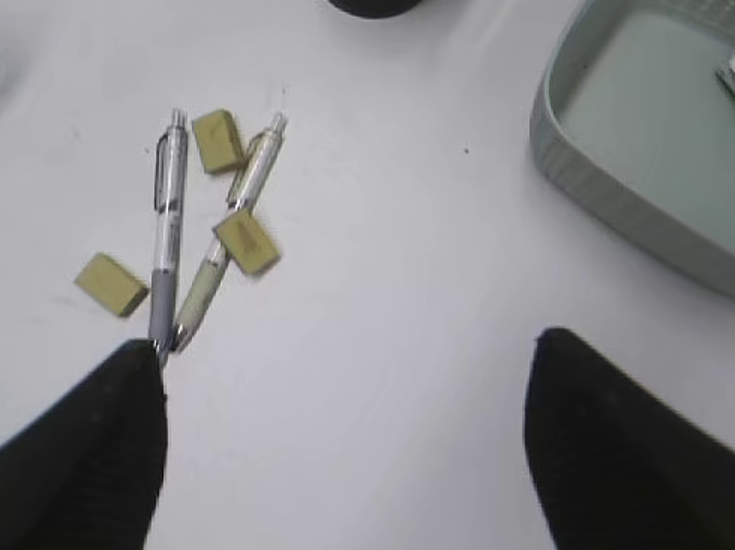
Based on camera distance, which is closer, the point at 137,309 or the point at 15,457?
the point at 15,457

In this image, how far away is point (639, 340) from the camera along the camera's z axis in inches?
15.89

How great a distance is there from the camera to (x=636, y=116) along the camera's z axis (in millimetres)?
412

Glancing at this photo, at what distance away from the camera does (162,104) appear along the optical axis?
1.351 feet

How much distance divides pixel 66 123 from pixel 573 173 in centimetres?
27.7

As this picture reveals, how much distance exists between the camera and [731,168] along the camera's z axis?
1.341 ft

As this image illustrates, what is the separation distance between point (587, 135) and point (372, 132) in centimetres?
12.0

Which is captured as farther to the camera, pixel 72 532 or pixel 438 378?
pixel 438 378

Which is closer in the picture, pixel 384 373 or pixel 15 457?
pixel 15 457

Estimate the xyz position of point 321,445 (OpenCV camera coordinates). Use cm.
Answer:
(-2.5, 9.1, 39.9)

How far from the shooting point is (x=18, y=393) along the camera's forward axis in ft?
1.318

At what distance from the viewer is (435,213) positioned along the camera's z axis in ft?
1.339

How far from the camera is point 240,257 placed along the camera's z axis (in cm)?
39.0

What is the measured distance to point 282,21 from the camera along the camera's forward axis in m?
0.415

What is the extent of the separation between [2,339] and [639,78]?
38.1 centimetres

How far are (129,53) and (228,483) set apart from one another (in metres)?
0.246

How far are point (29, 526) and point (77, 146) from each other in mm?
374

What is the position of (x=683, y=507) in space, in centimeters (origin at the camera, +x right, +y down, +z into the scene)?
(3.1, 2.3, 7.4)

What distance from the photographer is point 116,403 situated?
9.8 centimetres

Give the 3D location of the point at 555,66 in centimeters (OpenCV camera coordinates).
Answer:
(8.5, -9.5, 33.2)

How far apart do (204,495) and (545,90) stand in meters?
0.268
